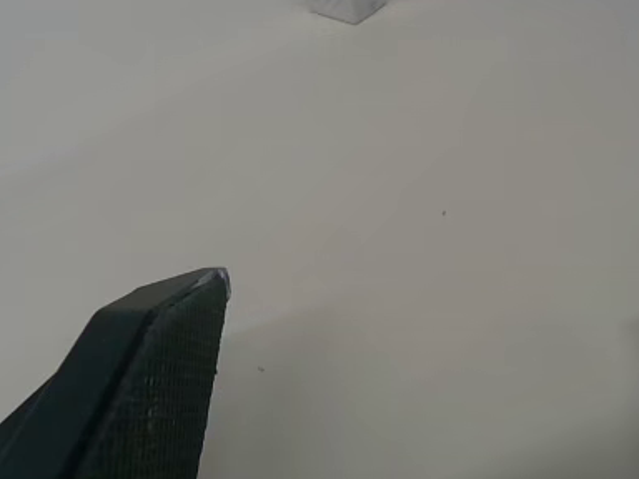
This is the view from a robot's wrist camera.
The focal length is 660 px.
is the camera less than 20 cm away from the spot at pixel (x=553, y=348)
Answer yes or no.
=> Yes
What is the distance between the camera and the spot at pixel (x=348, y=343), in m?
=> 0.114 m
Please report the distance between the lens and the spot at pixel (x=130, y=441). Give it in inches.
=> 2.7 in
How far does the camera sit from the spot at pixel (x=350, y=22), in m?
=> 0.198 m
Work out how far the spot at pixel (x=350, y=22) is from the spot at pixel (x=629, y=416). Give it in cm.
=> 14.2 cm
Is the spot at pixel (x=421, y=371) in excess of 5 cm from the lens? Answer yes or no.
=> Yes
